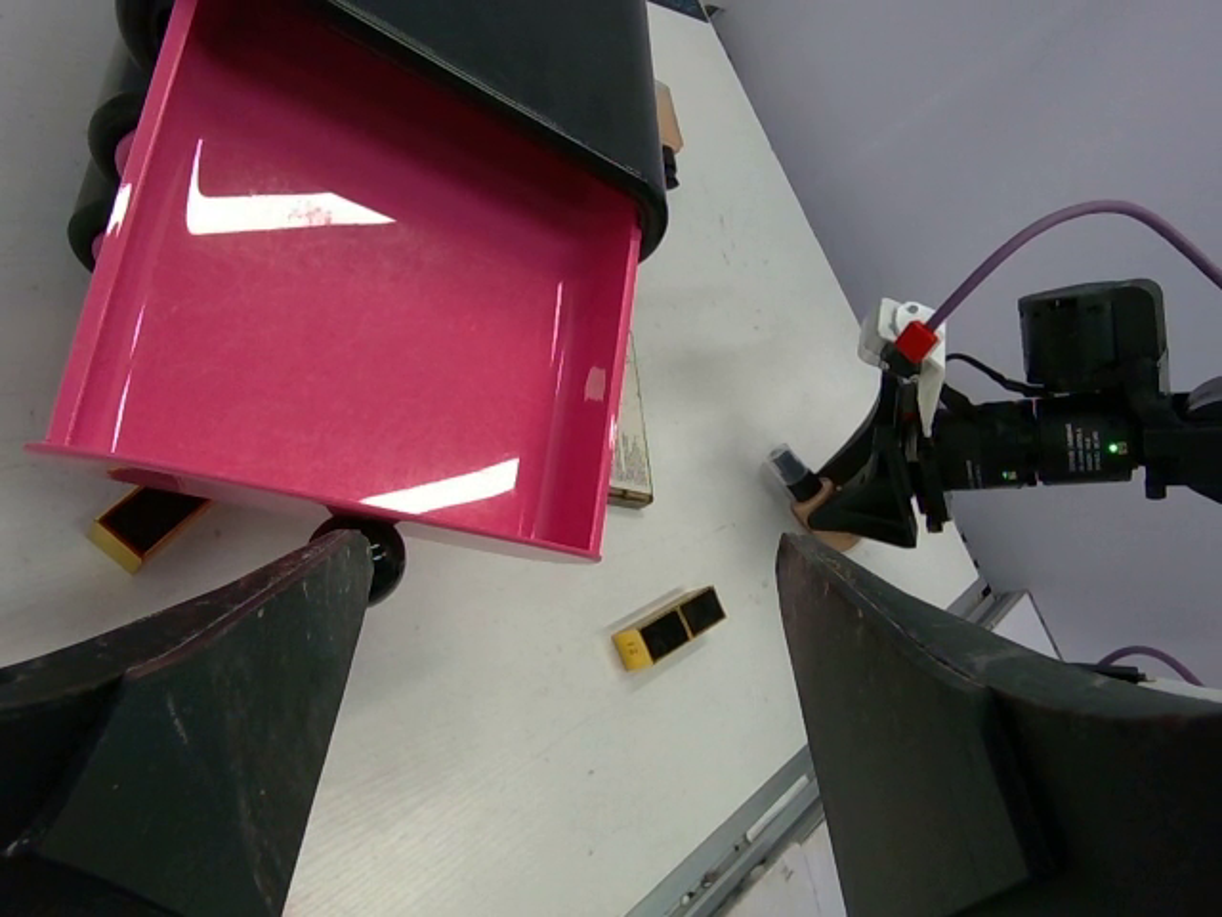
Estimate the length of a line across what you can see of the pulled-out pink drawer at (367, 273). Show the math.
Real span ≈ 17.2 cm
Edges: (113, 219), (626, 329)
Span in the image = √((626 − 113)² + (329 − 219)²) = 525 px
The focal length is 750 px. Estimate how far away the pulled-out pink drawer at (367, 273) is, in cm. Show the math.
Distance from the camera = focal length × real span ÷ span in the image = 750 × 17.2 ÷ 525 = 24.6 cm
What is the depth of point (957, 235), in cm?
76.6
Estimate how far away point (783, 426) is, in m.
0.62
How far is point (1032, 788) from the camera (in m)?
0.06
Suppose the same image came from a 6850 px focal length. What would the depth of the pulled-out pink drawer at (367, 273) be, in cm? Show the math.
Distance from the camera = focal length × real span ÷ span in the image = 6850 × 17.2 ÷ 525 = 224.4 cm
